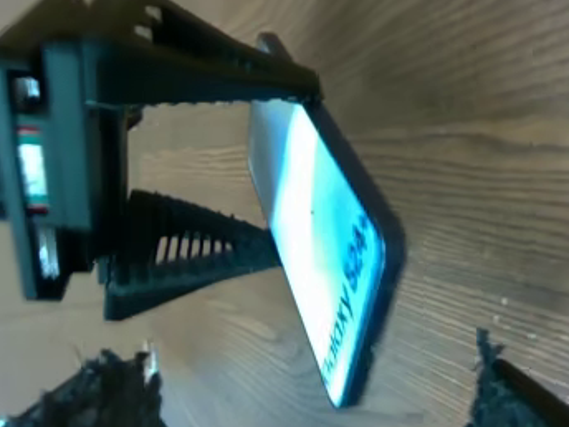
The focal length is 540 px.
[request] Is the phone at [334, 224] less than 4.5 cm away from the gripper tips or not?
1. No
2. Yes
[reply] 1. No
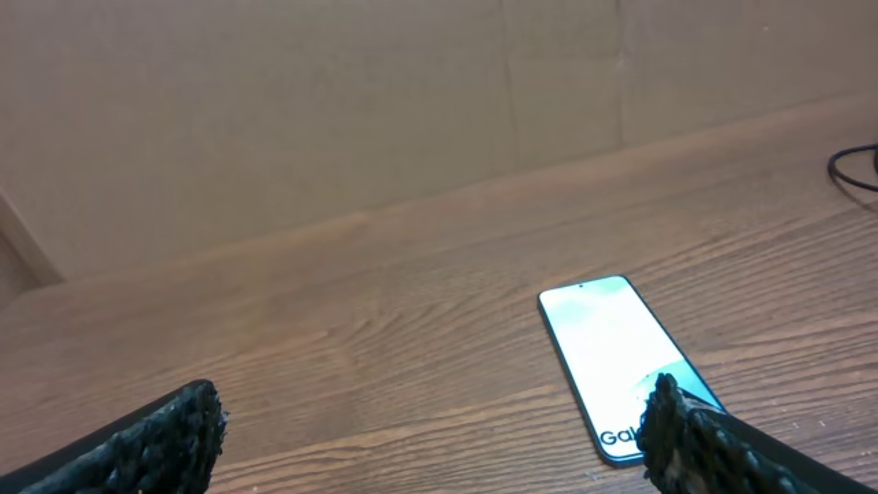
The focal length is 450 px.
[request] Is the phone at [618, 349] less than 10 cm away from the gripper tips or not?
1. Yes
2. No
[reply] 2. No
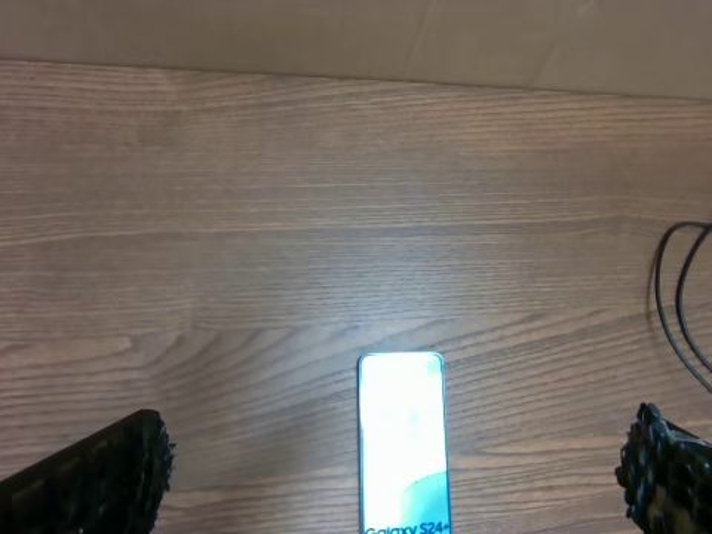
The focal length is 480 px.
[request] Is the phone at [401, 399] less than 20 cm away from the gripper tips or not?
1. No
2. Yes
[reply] 1. No
